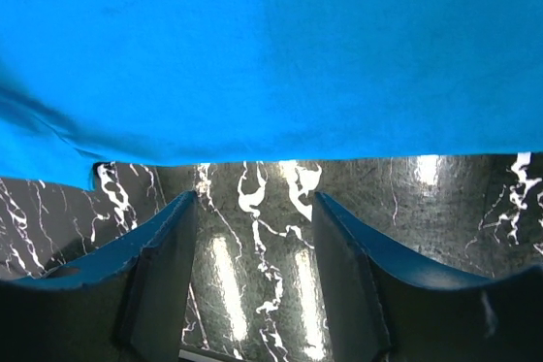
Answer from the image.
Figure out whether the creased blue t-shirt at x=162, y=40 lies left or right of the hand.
left
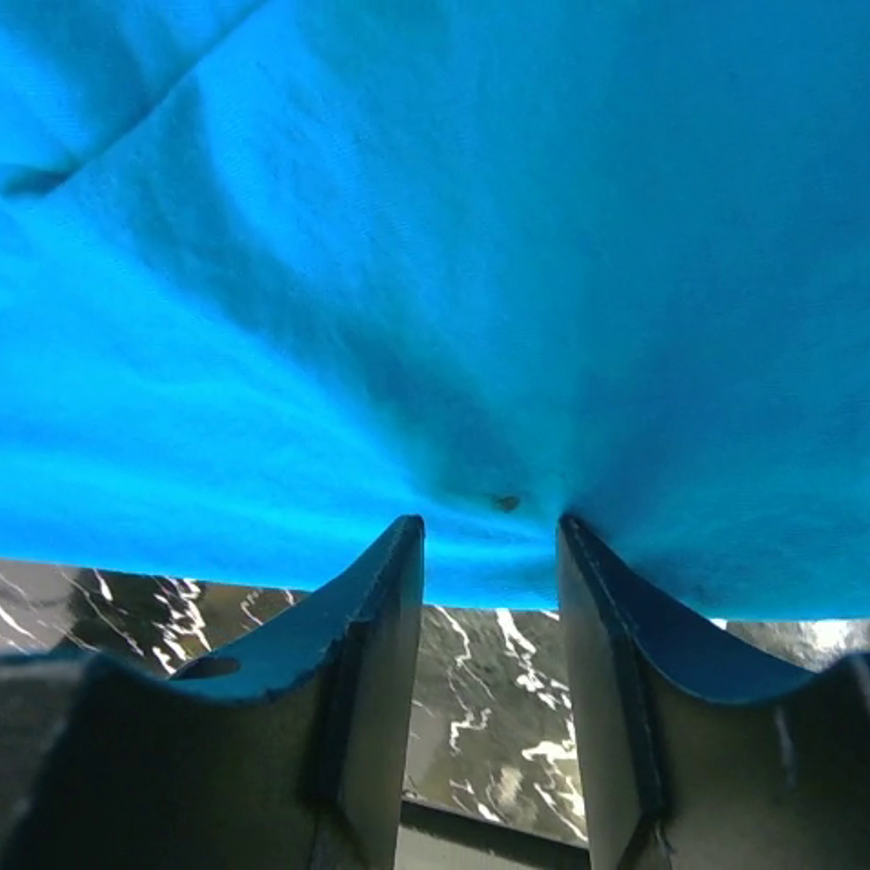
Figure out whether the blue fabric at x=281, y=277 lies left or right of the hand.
left
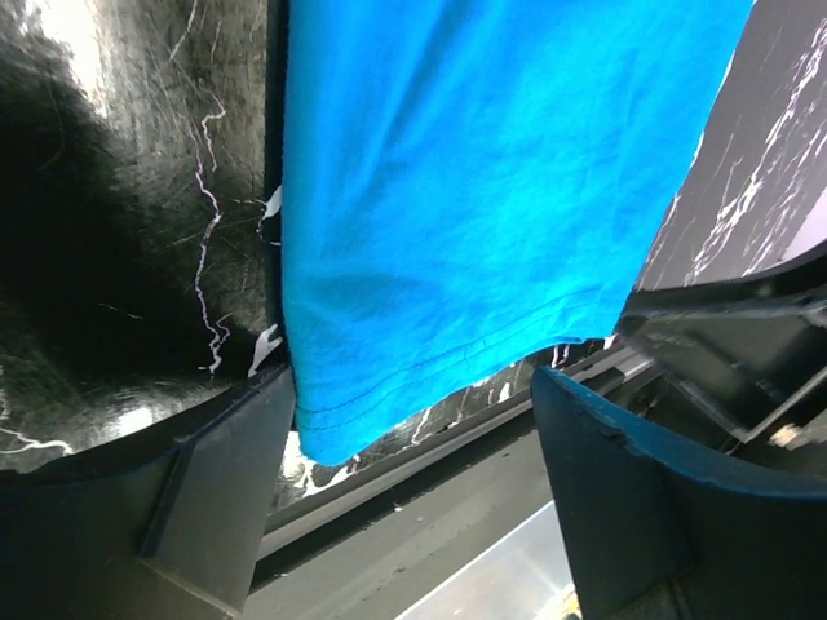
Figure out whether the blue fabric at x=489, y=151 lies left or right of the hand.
right
